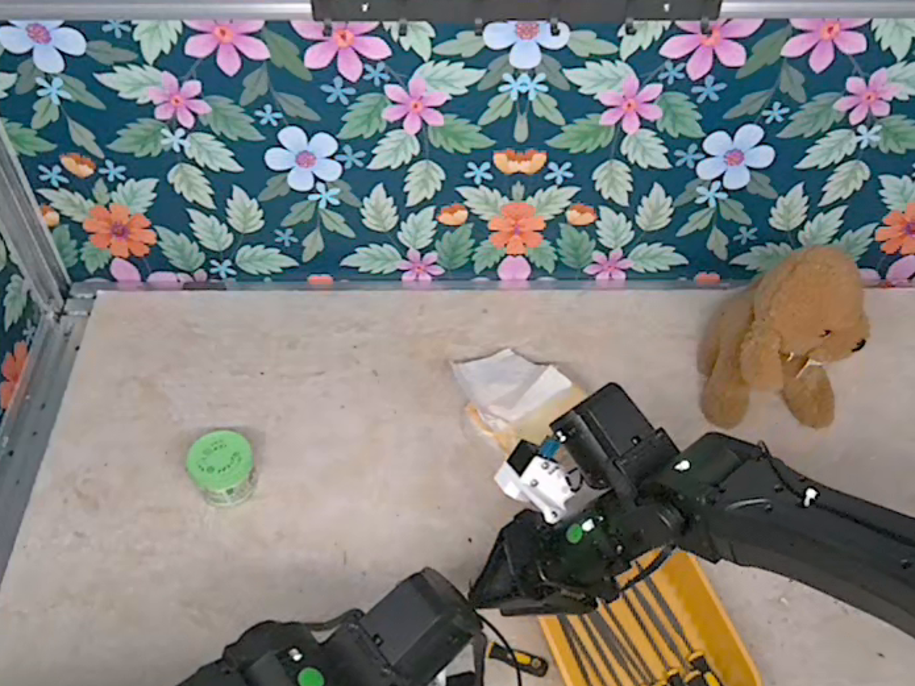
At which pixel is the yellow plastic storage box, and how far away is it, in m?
(727, 660), 0.885 m
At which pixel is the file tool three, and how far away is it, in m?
(664, 682), 0.894 m
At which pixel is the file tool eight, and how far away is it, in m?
(535, 666), 0.901 m
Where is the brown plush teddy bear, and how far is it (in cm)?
(784, 329), 97.2 cm
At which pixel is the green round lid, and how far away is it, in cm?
(221, 464), 100.5 cm
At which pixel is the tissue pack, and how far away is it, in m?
(511, 398), 1.066 m
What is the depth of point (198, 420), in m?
1.102
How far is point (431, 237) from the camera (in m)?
1.212
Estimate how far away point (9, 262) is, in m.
1.184
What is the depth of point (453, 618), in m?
0.616
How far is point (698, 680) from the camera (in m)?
0.889
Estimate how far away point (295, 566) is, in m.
0.991
